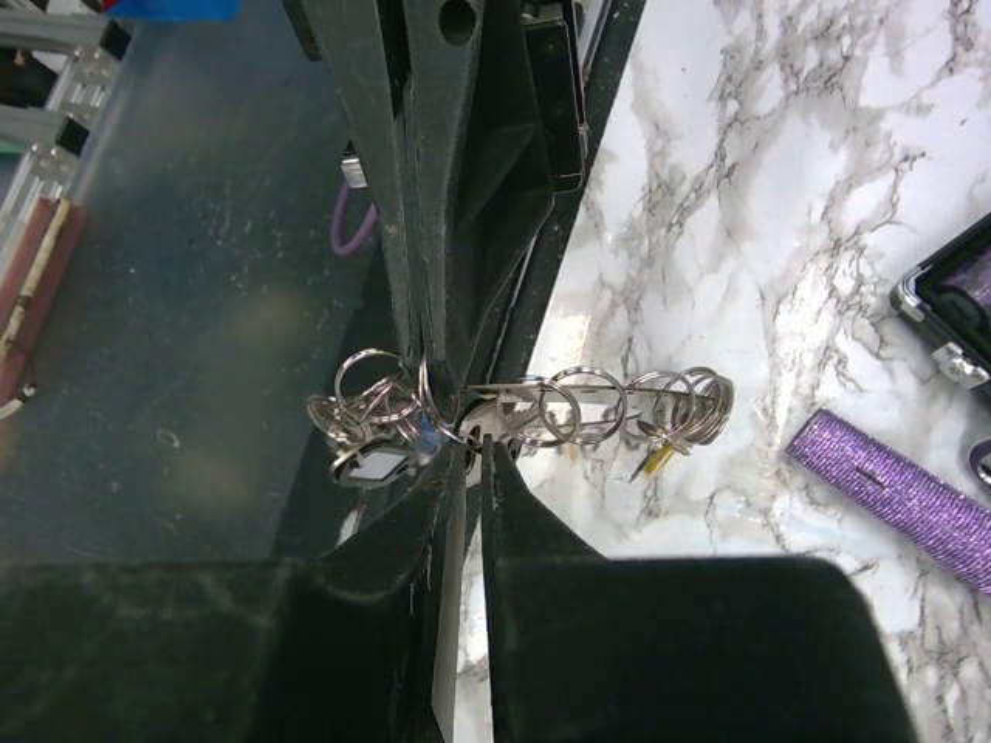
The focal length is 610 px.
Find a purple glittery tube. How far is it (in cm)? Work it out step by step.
Pixel: (909, 499)
Edge pixels: (888, 521), (924, 471)
Size in the image = √((924 - 888)² + (521 - 471)²) = 62 px
Physical size ≈ 3.4 cm
Depth = focal length · physical size / size in the image = 610 · 3.4 / 62 = 33.5 cm
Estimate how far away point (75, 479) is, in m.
0.539
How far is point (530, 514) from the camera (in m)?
0.098
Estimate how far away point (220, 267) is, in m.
0.549
